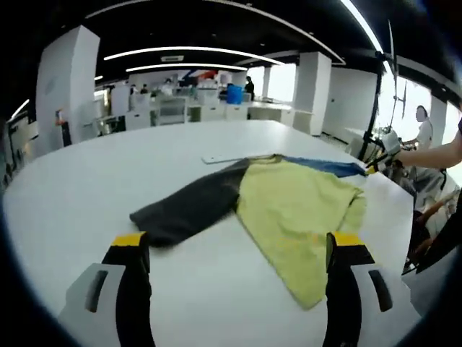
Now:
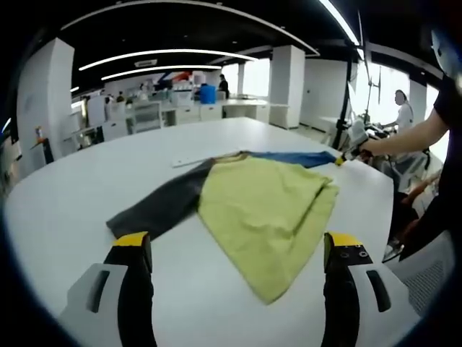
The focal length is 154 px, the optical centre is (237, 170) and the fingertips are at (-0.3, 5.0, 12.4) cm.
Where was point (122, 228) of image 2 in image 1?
[148, 223]
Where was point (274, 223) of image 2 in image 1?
[314, 230]
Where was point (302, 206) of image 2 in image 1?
[338, 215]
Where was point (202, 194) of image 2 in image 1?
[240, 194]
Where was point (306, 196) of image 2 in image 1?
[341, 205]
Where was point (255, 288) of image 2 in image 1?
[295, 293]
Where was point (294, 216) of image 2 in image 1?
[331, 225]
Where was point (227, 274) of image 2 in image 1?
[267, 279]
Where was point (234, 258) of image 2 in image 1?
[276, 263]
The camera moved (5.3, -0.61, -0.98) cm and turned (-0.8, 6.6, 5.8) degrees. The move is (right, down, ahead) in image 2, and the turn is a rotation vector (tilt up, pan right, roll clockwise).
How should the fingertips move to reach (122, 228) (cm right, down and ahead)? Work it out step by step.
Match in image 1: (148, 223)
Lens distortion: too large to triangulate
Estimated depth ≈ 21.6 cm
Right of the camera ≈ -22.0 cm
Down from the camera ≈ 11.2 cm
From the fingertips = (right, down, depth) - fingertips = (-22.0, 11.2, 21.6) - (-0.3, 5.0, 12.4) = (-21.7, 6.2, 9.2) cm
If I closed now, would that point be between the fingertips? no
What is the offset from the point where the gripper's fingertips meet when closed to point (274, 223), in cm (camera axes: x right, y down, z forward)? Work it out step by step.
Match in image 1: (314, 230)
Lens distortion: too large to triangulate
Estimated depth ≈ 26.8 cm
Right of the camera ≈ 6.9 cm
Down from the camera ≈ 10.0 cm
From the fingertips = (right, down, depth) - fingertips = (6.9, 10.0, 26.8) - (-0.3, 5.0, 12.4) = (7.2, 5.0, 14.4) cm
If I closed now, would that point be between the fingertips? no
